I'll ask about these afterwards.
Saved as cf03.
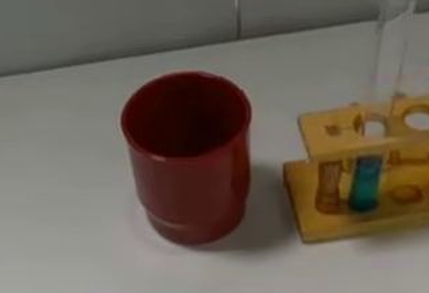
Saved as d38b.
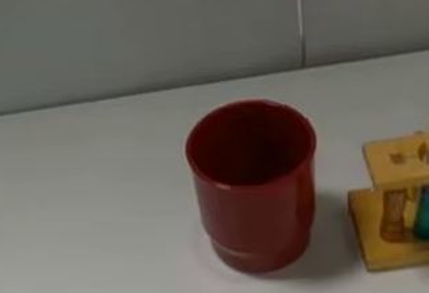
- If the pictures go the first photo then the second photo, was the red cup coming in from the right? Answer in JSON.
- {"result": "no"}
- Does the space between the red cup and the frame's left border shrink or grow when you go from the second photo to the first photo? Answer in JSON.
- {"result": "shrink"}
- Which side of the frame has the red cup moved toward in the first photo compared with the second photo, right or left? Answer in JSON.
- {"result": "left"}
